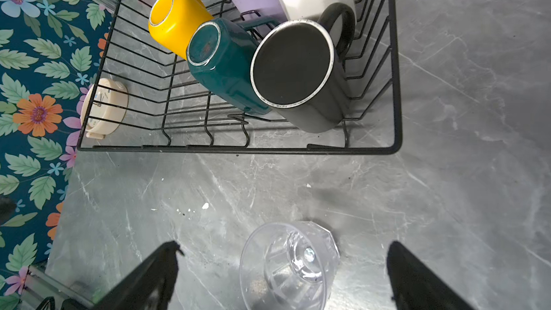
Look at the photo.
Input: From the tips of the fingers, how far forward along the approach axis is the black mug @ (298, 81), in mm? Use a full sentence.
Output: The forward offset of the black mug @ (298, 81) from the gripper's fingertips along the gripper's axis is 125 millimeters.
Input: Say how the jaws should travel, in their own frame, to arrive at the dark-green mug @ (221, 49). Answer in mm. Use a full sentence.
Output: It's 54 millimeters to the left, 51 millimeters up and 165 millimeters forward in the gripper's frame.
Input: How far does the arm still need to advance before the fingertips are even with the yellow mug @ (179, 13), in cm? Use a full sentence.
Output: The axial distance from the jaws to the yellow mug @ (179, 13) is 27.4 centimeters.
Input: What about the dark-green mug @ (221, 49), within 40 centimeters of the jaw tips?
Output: Yes.
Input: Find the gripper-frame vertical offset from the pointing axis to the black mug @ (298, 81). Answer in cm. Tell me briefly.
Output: Go 3.3 centimeters up.
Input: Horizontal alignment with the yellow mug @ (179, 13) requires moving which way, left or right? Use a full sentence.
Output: To grasp the yellow mug @ (179, 13), the jaws have to slide left.
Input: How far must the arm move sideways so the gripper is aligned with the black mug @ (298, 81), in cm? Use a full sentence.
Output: Laterally, the black mug @ (298, 81) lies away from the gripper tips by 1.9 centimeters to the right.
